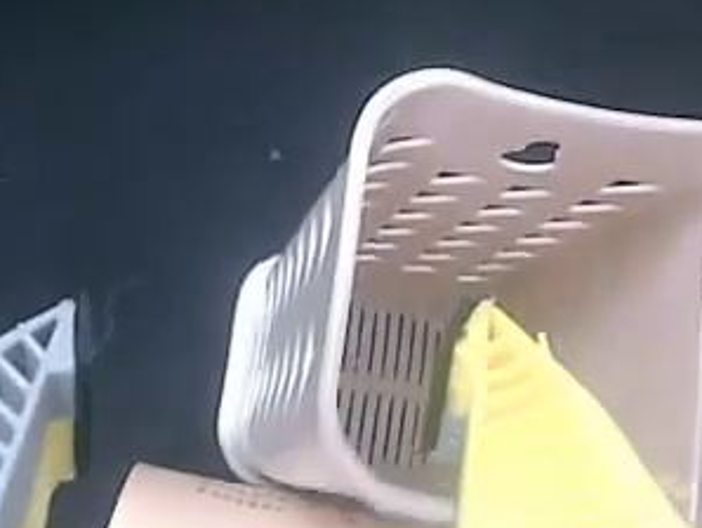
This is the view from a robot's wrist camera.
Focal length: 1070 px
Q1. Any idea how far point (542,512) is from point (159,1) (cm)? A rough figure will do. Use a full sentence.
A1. The segment joining point (542,512) and point (159,1) has a length of 28 centimetres.

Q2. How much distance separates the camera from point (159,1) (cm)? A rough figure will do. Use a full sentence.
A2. The distance from the camera to point (159,1) is 34 centimetres.

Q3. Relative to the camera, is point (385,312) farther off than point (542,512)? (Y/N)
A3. Y

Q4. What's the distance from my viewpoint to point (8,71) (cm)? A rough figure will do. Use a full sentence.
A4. From the lens, point (8,71) is about 33 centimetres away.

